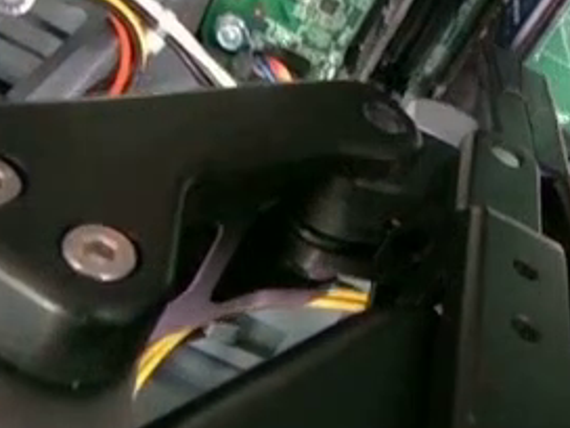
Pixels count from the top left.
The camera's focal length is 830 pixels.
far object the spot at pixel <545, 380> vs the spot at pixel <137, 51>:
spot at pixel <137, 51>
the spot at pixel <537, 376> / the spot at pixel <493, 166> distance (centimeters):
4.6
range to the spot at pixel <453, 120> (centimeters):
13.5
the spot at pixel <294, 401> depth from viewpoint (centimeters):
7.5
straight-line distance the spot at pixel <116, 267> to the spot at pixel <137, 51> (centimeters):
11.2
